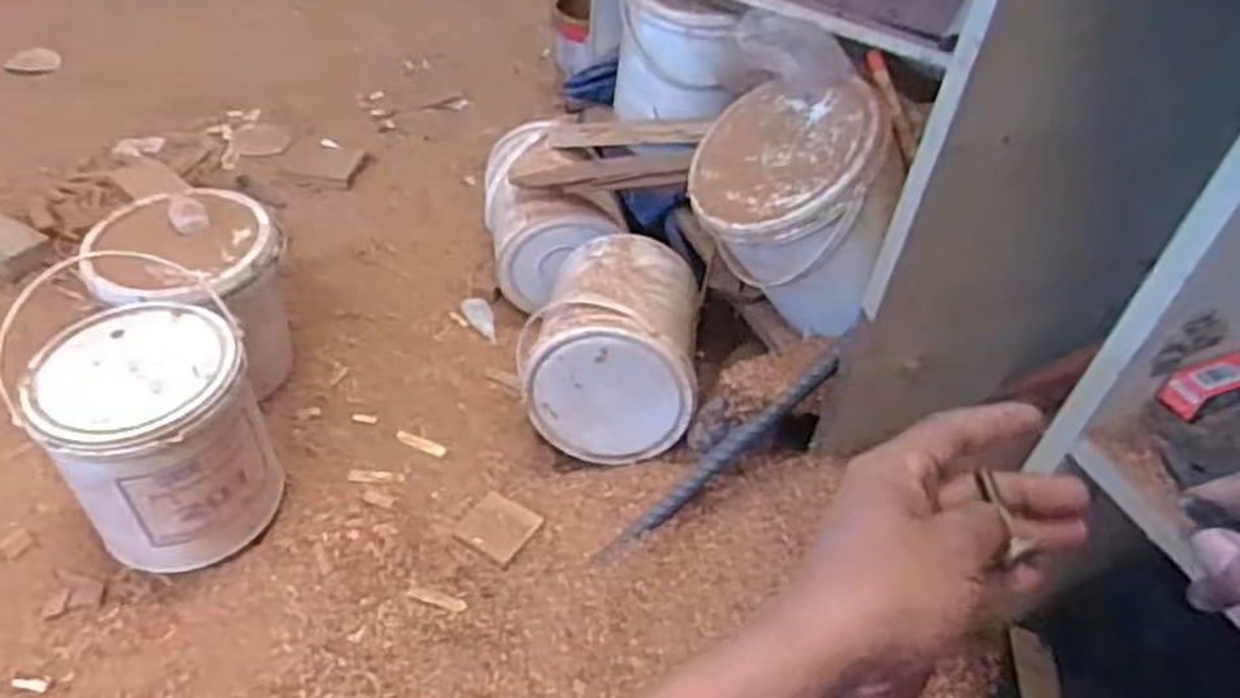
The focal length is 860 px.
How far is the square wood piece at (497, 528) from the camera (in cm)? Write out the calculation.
Endpoints: (469, 509), (526, 544)
Actual span ~ 6.8 cm
Span in pixels = sqrt((526 - 469)**2 + (544 - 509)**2) = 67 px
Depth = focal length * actual span / span in pixels = 860 * 6.8 / 67 = 87.3 cm
